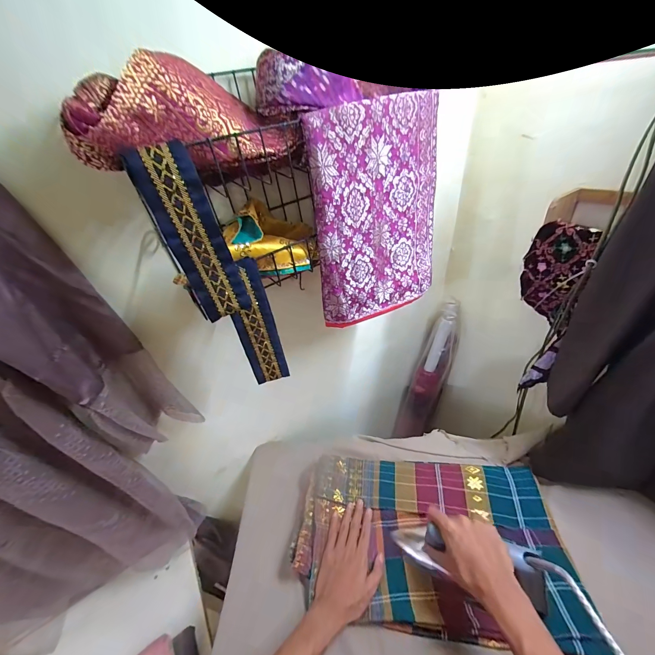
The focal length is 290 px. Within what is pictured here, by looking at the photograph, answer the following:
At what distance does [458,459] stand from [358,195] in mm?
556

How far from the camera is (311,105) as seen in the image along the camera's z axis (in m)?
0.317

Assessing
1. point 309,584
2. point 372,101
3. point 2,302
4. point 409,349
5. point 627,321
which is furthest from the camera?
point 409,349

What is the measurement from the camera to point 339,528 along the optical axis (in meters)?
0.530

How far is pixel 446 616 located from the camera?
42.8 cm

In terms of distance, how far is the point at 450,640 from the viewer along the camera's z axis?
0.412m

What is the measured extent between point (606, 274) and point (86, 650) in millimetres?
1141

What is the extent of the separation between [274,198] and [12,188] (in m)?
0.282

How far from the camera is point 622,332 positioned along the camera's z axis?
39.9 centimetres

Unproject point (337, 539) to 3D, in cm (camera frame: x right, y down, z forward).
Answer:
(1.9, 37.7, 51.5)

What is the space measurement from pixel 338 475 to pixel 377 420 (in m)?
0.452

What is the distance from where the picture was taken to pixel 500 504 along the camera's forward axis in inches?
21.15

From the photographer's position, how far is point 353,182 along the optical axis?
1.212 ft

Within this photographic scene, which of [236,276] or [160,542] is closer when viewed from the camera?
[236,276]

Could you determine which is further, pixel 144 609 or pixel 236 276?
pixel 144 609

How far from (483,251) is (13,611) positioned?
1147mm

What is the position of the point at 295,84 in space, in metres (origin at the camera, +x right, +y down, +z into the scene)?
(-0.033, -0.254, 0.302)

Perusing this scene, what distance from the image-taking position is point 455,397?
970mm

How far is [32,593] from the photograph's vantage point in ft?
1.650

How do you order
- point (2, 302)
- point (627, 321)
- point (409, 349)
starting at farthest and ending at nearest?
point (409, 349) > point (627, 321) > point (2, 302)

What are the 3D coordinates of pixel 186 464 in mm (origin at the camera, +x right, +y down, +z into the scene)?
(-306, 296, 626)

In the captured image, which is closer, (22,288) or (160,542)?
(22,288)

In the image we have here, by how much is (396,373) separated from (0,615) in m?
0.982
